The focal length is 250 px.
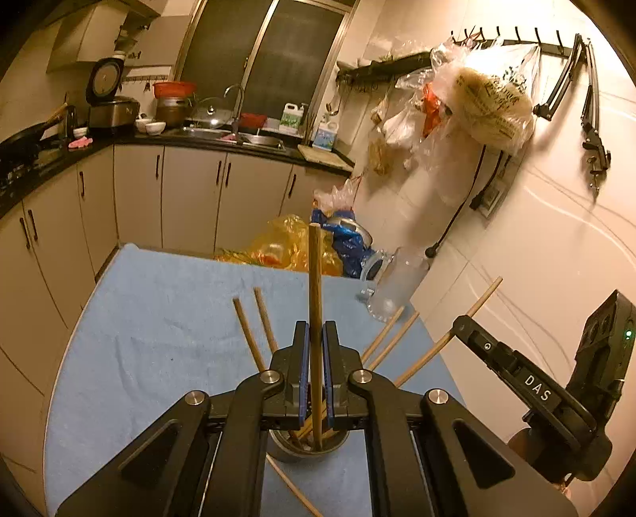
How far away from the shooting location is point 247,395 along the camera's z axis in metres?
0.069

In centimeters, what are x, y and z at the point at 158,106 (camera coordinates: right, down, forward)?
(-102.4, -103.5, 109.2)

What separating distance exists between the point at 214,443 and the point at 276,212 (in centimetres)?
142.7

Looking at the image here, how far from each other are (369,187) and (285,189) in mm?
484

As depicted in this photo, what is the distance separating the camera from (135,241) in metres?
1.311

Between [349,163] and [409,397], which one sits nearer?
[409,397]

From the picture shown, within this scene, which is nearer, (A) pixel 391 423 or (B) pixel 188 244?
(A) pixel 391 423

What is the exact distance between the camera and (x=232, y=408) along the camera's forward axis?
6.2 cm

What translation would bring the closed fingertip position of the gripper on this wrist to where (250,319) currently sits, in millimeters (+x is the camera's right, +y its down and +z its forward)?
(-113, 58, 275)

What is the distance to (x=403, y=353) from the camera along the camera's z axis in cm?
44.8

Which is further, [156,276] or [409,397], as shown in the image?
[156,276]

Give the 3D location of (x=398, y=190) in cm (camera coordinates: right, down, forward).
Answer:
(33.5, -30.1, 91.6)

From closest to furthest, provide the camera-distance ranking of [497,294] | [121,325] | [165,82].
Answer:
[121,325] < [497,294] < [165,82]

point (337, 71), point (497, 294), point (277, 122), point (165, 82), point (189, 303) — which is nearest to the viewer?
point (189, 303)

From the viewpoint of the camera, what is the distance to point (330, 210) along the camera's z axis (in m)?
1.184

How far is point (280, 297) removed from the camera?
47.3cm

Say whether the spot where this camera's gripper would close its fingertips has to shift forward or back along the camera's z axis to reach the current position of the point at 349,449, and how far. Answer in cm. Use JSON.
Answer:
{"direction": "forward", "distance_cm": 13.6}

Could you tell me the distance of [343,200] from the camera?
1.173m

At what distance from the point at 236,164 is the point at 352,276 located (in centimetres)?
85.5

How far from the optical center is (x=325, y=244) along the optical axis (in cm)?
88.8

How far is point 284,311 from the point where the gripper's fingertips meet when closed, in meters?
0.327

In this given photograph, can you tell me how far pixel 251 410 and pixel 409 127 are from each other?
0.954 metres

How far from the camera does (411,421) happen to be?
0.064 metres

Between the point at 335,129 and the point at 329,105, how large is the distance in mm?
196

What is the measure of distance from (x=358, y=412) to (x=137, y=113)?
176.9 centimetres

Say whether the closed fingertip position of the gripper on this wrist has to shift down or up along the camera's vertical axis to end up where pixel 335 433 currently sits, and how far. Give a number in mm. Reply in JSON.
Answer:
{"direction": "down", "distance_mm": 136}

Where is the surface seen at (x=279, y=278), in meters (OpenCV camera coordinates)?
(-0.076, 0.029, 0.515)
